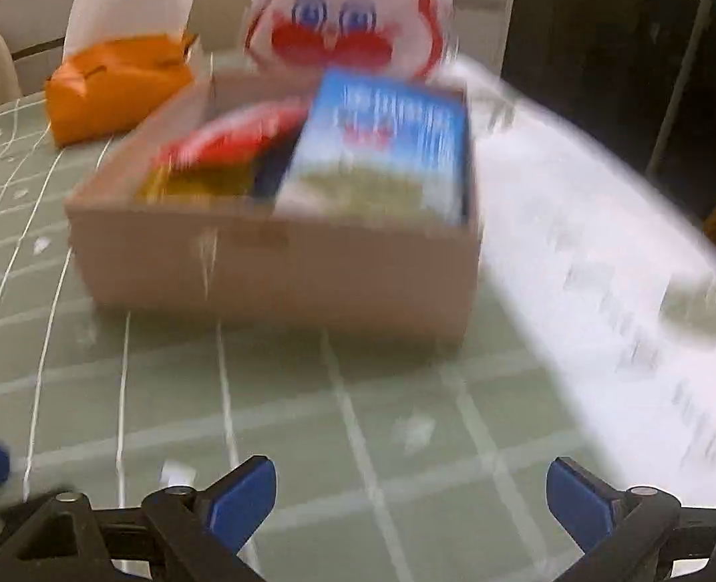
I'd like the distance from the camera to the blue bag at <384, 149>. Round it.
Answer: 25 centimetres
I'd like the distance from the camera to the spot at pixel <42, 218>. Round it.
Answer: 33 centimetres
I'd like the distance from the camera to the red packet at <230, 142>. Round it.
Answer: 25 centimetres
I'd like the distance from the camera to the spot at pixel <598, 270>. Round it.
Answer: 29 centimetres
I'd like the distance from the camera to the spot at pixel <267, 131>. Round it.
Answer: 26 centimetres
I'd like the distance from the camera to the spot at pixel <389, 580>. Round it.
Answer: 15 centimetres
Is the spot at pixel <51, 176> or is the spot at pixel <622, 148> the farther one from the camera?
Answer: The spot at pixel <622, 148>
